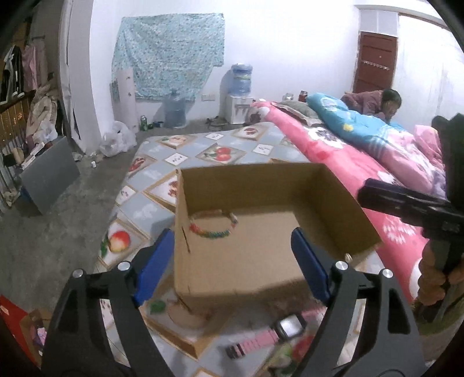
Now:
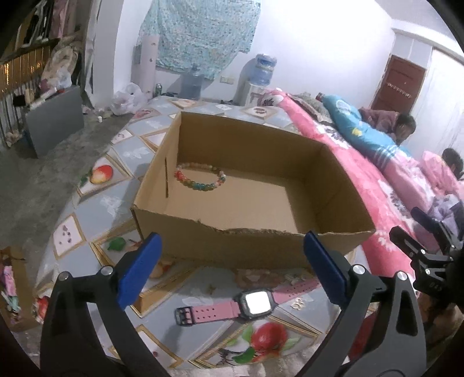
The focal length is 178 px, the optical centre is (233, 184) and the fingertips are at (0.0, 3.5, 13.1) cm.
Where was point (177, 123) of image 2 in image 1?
[180, 184]
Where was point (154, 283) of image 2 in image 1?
[201, 332]
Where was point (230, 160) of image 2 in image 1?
[237, 200]
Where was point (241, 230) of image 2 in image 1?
[268, 287]
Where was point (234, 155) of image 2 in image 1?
[240, 196]
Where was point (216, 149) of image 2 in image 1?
[222, 195]
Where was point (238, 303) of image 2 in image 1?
[275, 330]
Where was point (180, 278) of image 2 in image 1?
[222, 322]
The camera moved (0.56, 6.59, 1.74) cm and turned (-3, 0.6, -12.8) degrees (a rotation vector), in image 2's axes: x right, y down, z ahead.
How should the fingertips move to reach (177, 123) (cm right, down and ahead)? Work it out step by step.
In image 1: (180, 184)
Lens distortion: too large to triangulate
Estimated depth: about 26.9 cm
Right of the camera: about -9.2 cm
Down from the camera: about -10.1 cm
Offset = (right, down, depth) - fingertips = (-9.2, -10.1, 26.9) - (0.0, 3.5, 13.1) = (-9.2, -13.6, 13.8) cm
Between the fingers? no
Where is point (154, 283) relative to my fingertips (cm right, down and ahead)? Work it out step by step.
In image 1: (201, 332)
Lens distortion: too large to triangulate
Estimated depth: about 18.7 cm
Right of the camera: about -10.1 cm
Down from the camera: about 12.7 cm
Offset = (right, down, depth) - fingertips = (-10.1, 12.7, 18.7) - (0.0, 3.5, 13.1) = (-10.1, 9.2, 5.6) cm
Between the fingers? no
